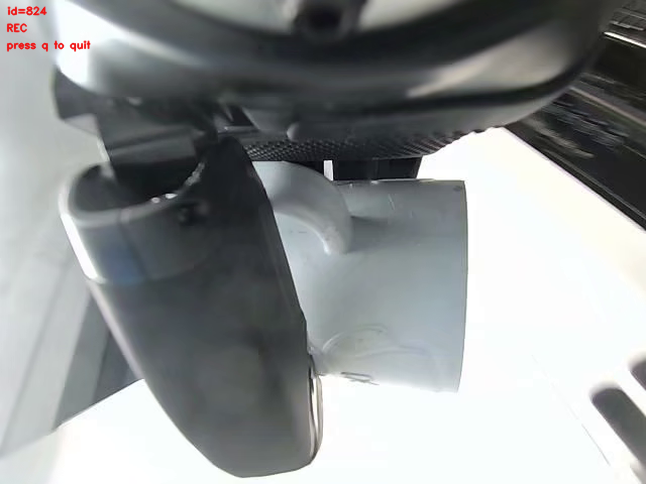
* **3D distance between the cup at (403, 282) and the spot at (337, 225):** 25 mm
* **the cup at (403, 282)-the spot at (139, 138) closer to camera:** the spot at (139, 138)
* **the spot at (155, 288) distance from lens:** 50 mm
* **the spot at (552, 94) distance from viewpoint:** 53 mm
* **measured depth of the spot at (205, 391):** 61 mm
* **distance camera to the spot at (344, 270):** 89 mm
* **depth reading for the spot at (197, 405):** 62 mm
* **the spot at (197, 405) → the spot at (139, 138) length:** 52 mm
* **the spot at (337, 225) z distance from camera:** 88 mm
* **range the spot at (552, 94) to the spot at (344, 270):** 61 mm
